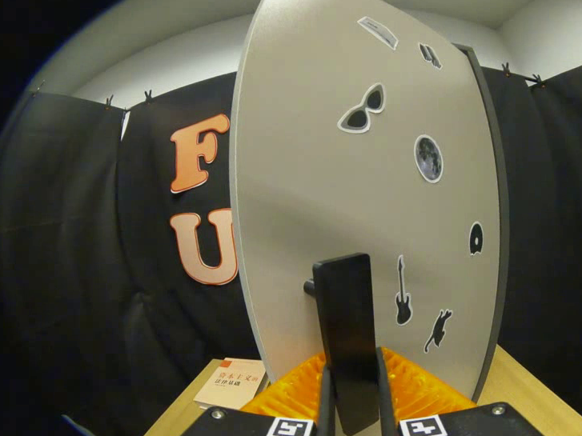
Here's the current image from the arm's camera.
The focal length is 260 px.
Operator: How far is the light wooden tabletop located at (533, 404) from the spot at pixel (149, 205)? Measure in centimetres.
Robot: 110.0
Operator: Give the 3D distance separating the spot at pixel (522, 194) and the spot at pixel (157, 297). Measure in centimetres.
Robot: 123.7
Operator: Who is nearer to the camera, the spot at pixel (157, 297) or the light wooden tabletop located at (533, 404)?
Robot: light wooden tabletop located at (533, 404)
